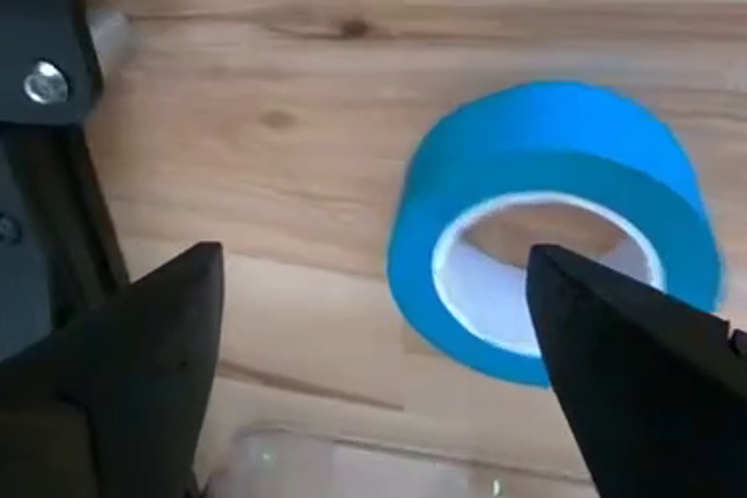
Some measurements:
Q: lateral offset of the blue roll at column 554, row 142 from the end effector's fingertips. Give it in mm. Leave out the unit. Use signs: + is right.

32

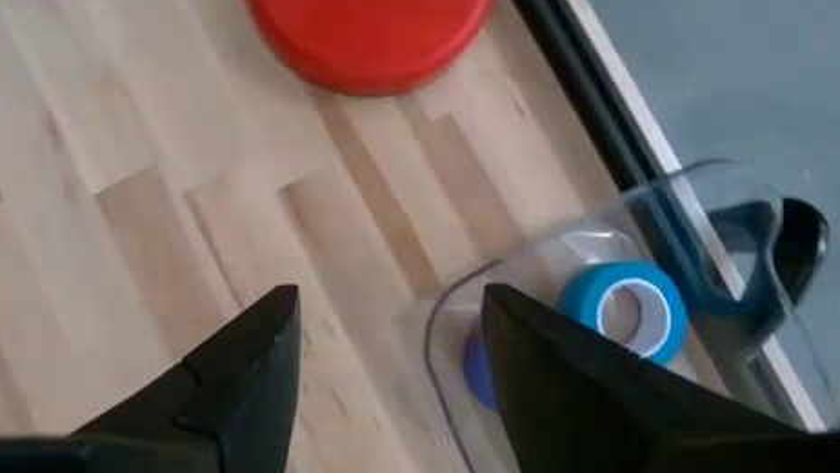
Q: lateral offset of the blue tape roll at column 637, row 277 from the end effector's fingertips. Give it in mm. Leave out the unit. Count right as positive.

149

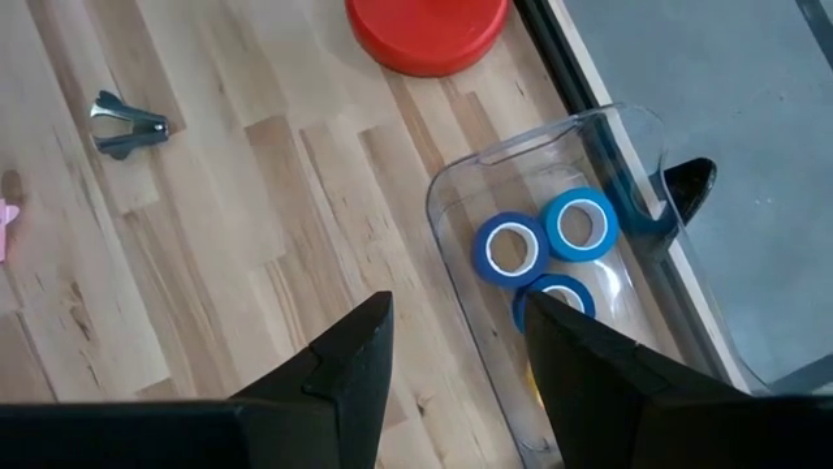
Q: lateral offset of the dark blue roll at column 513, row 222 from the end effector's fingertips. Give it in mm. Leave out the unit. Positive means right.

62

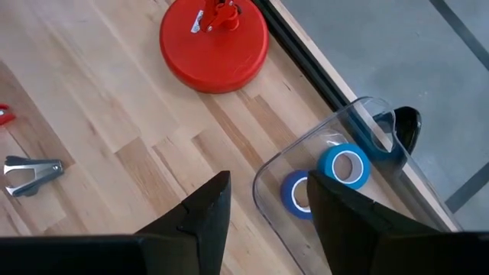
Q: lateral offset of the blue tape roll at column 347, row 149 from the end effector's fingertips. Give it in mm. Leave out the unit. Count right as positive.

117

